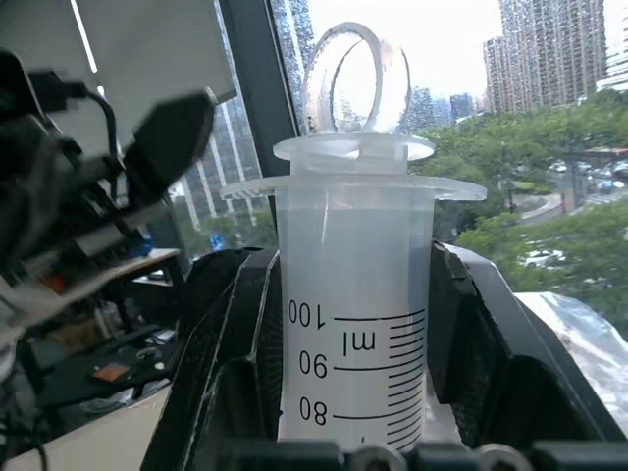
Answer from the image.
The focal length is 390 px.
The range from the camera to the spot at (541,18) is 70.3 centimetres.
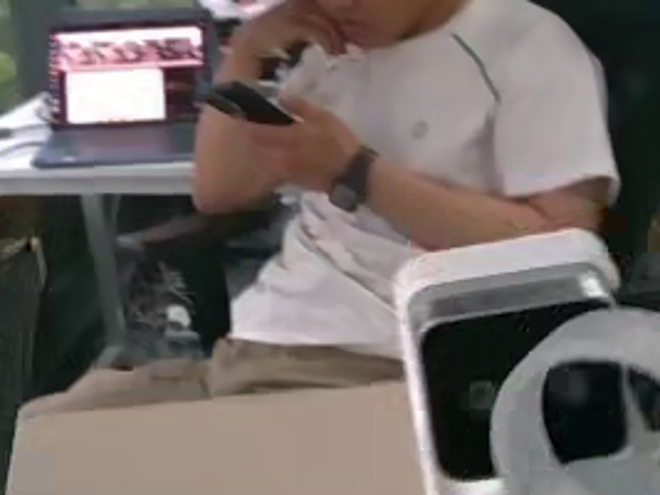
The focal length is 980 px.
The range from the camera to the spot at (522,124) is 103.5 centimetres.
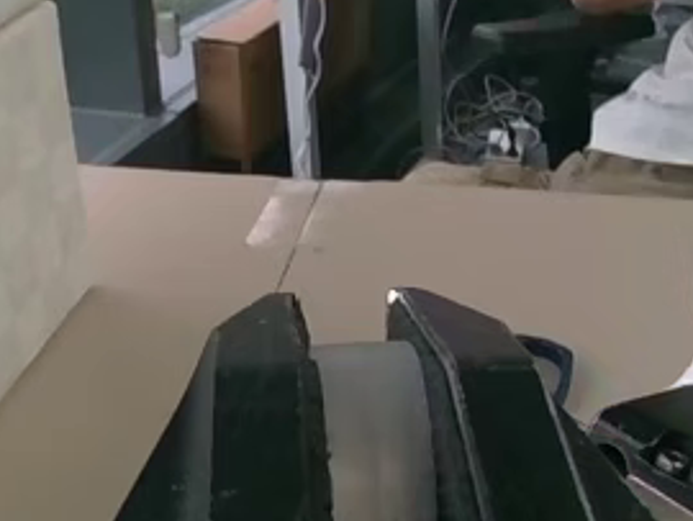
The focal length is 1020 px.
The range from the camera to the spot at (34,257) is 48.6 centimetres.
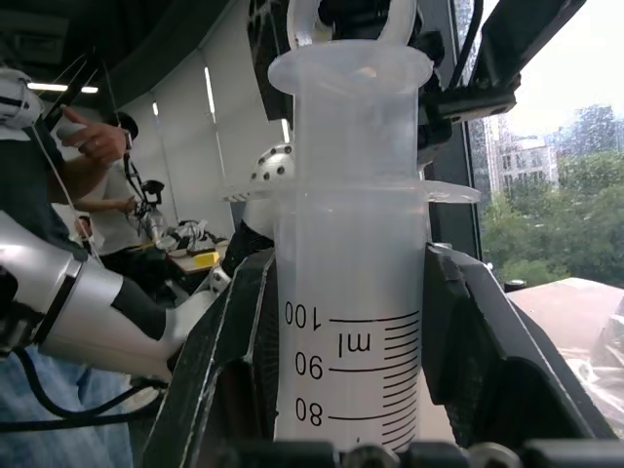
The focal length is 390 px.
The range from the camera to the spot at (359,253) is 7.9 centimetres.
